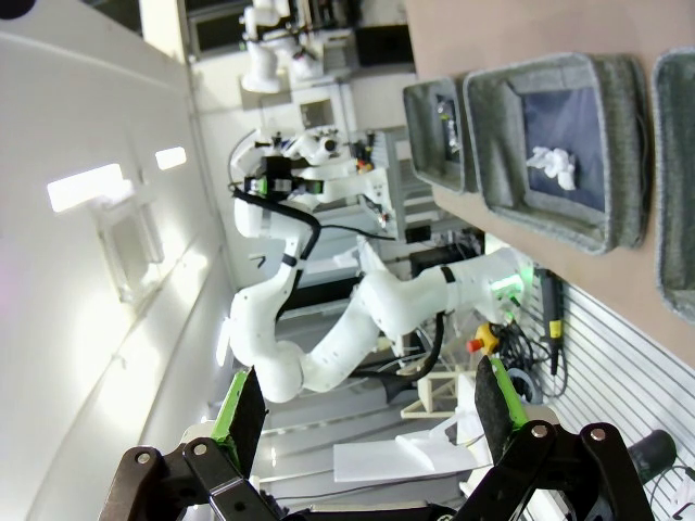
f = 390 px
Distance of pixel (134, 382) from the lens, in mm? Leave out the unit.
2507

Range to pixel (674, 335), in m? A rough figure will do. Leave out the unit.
0.33

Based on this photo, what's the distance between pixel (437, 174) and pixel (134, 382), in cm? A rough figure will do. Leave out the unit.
258

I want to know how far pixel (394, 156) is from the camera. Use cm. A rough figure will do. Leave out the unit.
199

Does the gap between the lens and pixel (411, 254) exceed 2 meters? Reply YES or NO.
YES.

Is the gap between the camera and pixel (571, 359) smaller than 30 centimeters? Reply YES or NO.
NO.

